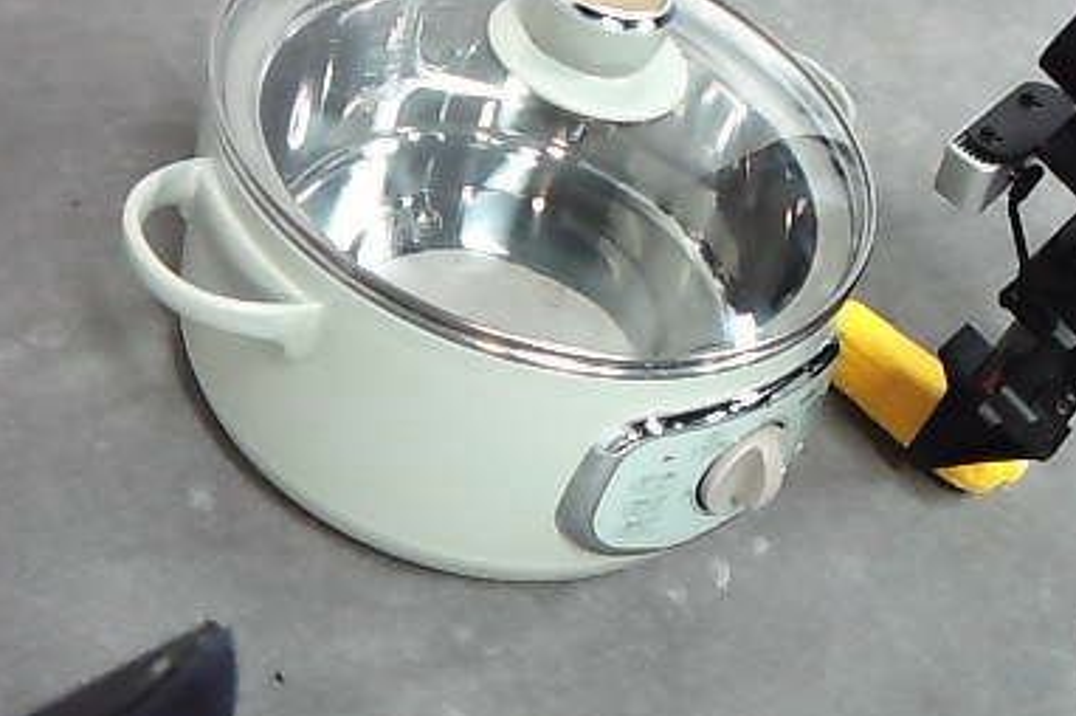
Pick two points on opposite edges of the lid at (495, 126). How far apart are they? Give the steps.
True span ≈ 23.4 cm
Edge pixels: (229, 8), (852, 285)
Span in pixels = √((852 - 229)² + (285 - 8)²) = 682 px
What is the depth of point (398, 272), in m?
0.56
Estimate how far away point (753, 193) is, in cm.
53.4
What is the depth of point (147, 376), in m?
0.50
